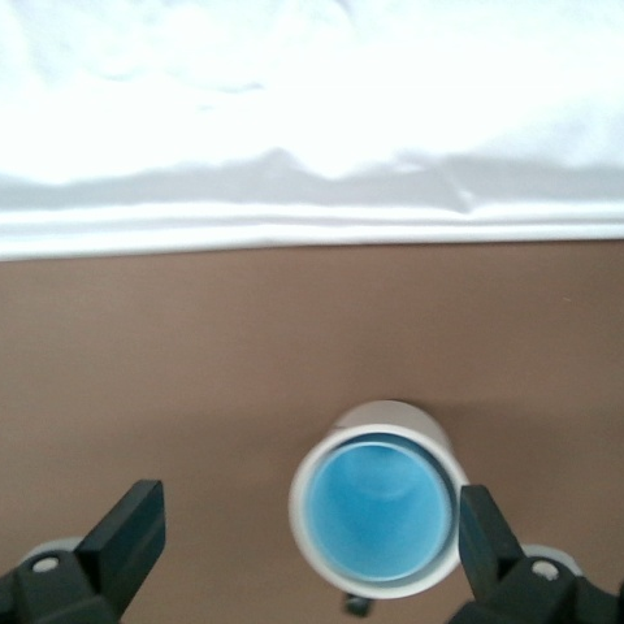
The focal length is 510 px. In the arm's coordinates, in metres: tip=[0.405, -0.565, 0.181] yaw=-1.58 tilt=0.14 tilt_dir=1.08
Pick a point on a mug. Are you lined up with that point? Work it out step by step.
Mug: pixel (373, 419)
Going straight down, the gripper lands at: (349, 431)
Gap right in the picture ≈ 0.011 m
Gap up in the picture ≈ 0.001 m
Picture right, in the arm's axes = (cos(yaw), sin(yaw)) = (cos(-1.58), sin(-1.58)) = (-0.009, -1.000)
Picture up, in the arm's axes = (-sin(yaw), cos(yaw)) = (1.000, -0.009)
Move = gap right × picture right + gap up × picture up = 0.011 × (-0.009, -1.000) + 0.001 × (1.000, -0.009) = (0.001, -0.011) m
New position = tip + move = (0.405, -0.565) + (0.001, -0.011) = (0.406, -0.576) m
Length of the move = √(0.001² + (-0.011)²) = 0.011 m
Lined up (within 0.02 m)? 0.011 < 0.02, so yes
